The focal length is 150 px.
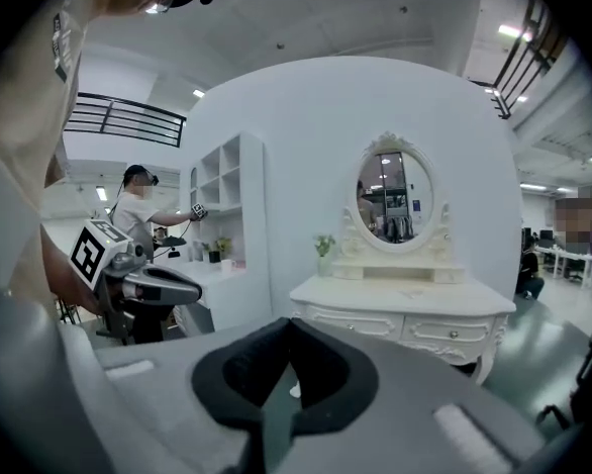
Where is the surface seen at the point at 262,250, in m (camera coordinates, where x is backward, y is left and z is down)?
(-1.329, 0.301, 0.116)

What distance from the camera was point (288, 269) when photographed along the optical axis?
1287 millimetres

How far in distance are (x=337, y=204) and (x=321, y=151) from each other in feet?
1.436

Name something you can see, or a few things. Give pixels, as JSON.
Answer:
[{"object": "oval mirror", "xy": [394, 197]}, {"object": "drawers", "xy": [450, 335]}]

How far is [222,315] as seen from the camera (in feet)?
3.084

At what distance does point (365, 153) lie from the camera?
2.875 ft

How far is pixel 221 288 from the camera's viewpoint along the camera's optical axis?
951 mm

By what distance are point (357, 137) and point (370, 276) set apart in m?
0.933

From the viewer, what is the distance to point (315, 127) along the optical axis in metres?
1.080

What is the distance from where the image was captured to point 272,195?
1332 mm

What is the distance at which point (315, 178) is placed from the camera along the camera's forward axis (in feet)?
3.654

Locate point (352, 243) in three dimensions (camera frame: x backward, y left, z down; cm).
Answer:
(-95.4, -36.1, 3.8)

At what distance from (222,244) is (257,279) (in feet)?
2.197

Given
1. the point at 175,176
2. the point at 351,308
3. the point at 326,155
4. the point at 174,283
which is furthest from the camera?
the point at 175,176

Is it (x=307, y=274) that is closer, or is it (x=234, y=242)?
(x=307, y=274)

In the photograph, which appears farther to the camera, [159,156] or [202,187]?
[159,156]

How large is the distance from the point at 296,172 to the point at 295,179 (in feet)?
0.195

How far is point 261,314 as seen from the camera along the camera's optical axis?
1.292m
